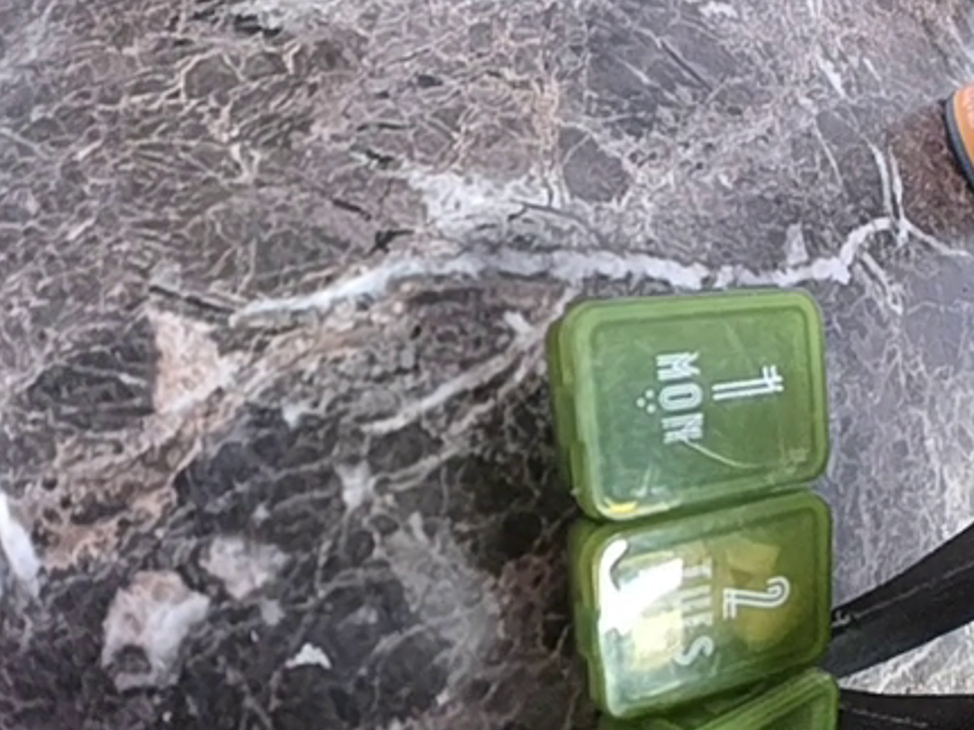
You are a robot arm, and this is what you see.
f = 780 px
Q: What gripper opening do I need for the green pill box at [688, 396]? Reply in plain English.
A: roughly 1.1 in
Q: From this vantage point, how far off is the green pill box at [688, 396]? Reply in plain English.
A: About 3.8 in from the camera.
